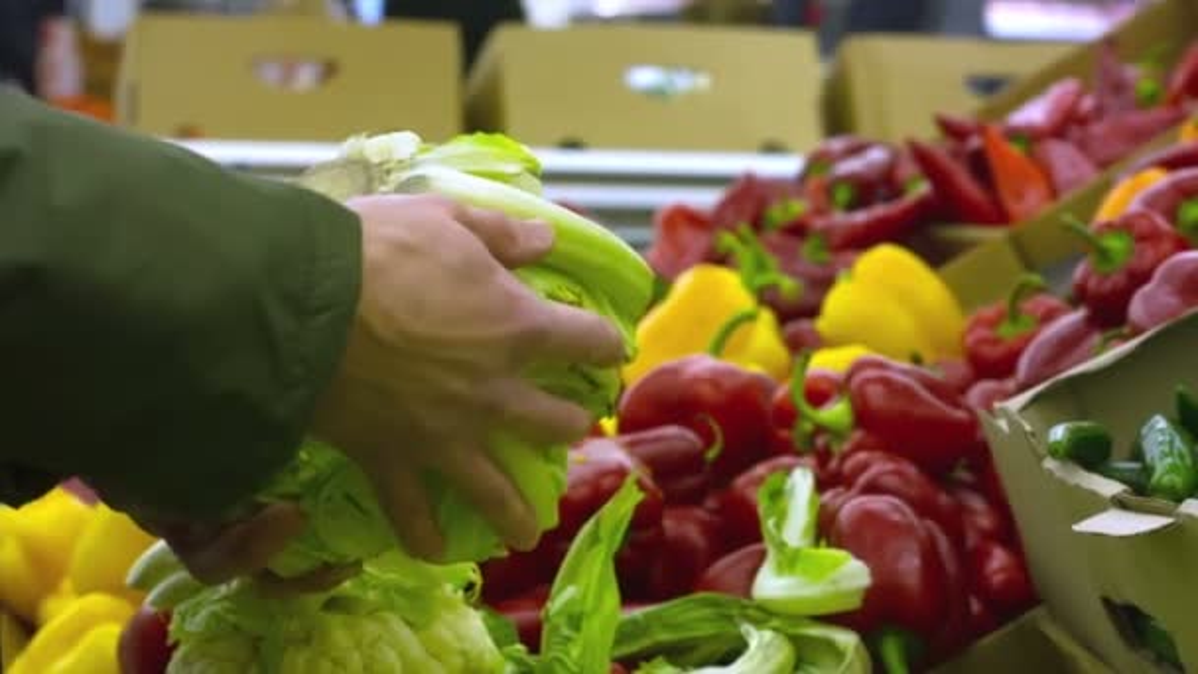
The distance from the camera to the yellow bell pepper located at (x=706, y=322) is 170 cm.
